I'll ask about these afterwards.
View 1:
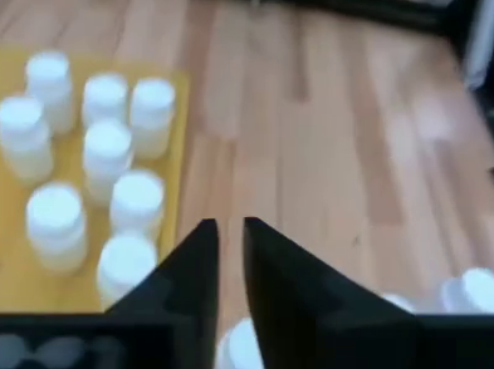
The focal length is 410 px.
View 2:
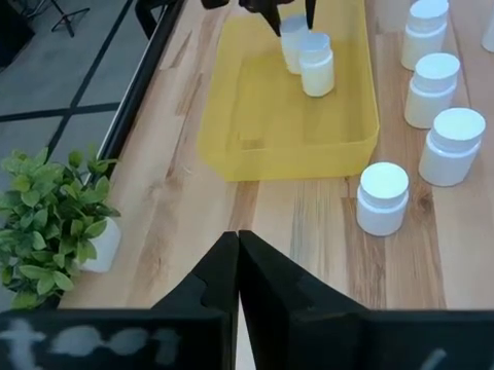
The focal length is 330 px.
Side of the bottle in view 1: left.
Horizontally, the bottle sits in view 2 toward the right.
